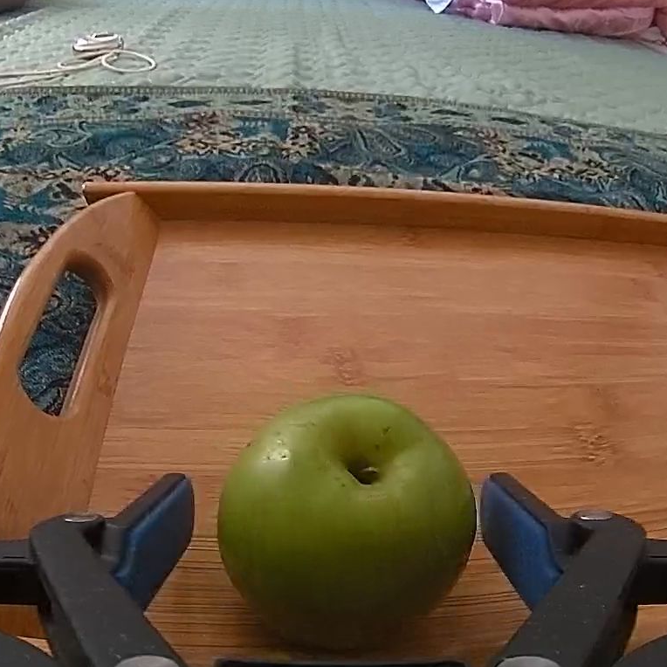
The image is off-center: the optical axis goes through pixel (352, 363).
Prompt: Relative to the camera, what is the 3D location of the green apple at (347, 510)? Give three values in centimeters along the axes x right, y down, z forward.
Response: (0.1, 3.6, 12.3)

